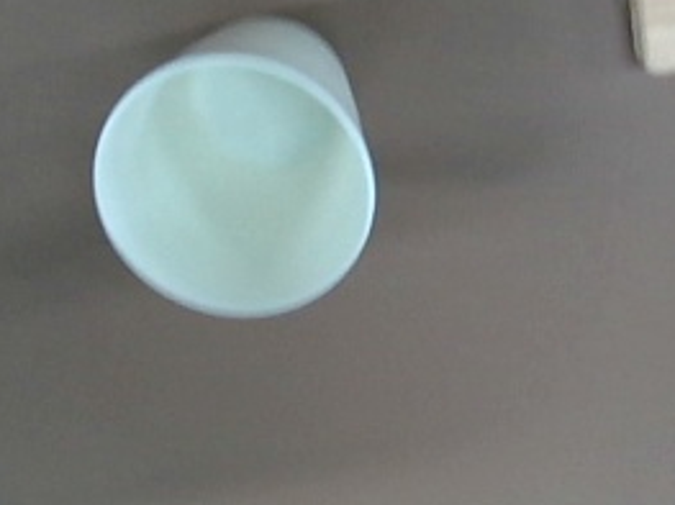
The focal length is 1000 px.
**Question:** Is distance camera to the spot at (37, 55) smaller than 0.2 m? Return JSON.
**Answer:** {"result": false}

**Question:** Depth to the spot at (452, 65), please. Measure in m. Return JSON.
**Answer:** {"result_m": 0.333}

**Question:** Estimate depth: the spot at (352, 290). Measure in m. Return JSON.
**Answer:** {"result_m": 0.375}

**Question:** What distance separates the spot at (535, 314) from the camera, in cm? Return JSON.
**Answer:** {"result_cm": 37.6}

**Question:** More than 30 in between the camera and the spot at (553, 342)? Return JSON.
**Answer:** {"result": false}

